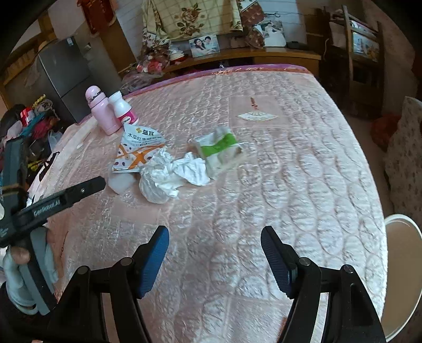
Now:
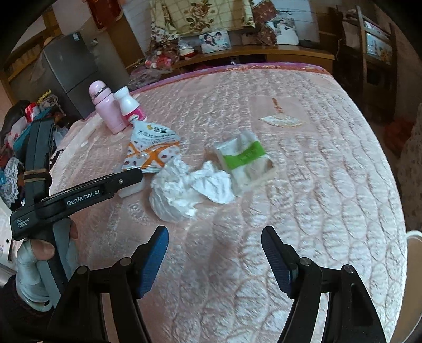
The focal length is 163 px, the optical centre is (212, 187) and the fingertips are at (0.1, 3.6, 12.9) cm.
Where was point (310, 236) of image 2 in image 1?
[277, 209]
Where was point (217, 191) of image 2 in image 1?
[195, 175]
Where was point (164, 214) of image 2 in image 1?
[152, 195]
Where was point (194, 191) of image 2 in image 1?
[176, 176]
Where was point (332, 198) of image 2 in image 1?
[298, 177]
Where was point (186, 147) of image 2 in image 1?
[172, 143]
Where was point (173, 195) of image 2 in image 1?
[160, 180]
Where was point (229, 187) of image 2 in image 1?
[204, 171]
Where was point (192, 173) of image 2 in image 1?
[175, 161]
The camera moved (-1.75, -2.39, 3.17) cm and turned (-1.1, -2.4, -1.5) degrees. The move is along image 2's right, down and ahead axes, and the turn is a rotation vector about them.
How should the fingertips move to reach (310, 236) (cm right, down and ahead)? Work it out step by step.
Same point in image 1: (277, 209)
Lens distortion: too large to triangulate
Depth by eye ≈ 12.8 cm
Right of the camera ≈ 9.2 cm
Down from the camera ≈ 4.6 cm
Offset = (right, down, depth) − fingertips = (9.2, 4.6, 12.8) − (0.1, 3.6, 12.9) = (9.1, 1.0, -0.1) cm
Between the fingers? no
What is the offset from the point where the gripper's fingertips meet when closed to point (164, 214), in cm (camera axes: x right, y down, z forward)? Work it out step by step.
Same point in image 1: (152, 195)
Lens distortion: small
With the camera's turn undone = (152, 195) rotated by (1.1, 2.4, 1.5) degrees = (160, 190)
Shift in y = 190 − 214 = -24 px
Pixels from centre = 190 − 187 = 3 px
Depth = (focal length × move down − pixels from centre × move ahead) ÷ shift = (163 × (-2.39) − 3 × 3.17) ÷ (-24) = (-389.57 − 9.51) ÷ (-24) = -399.08 ÷ (-24) = 16.6 cm
Right of the camera ≈ -5.1 cm
Down from the camera ≈ 2.9 cm
Offset = (right, down, depth) − fingertips = (-5.1, 2.9, 16.6) − (0.1, 3.6, 12.9) = (-5.2, -0.7, 3.7) cm
Between the fingers? no
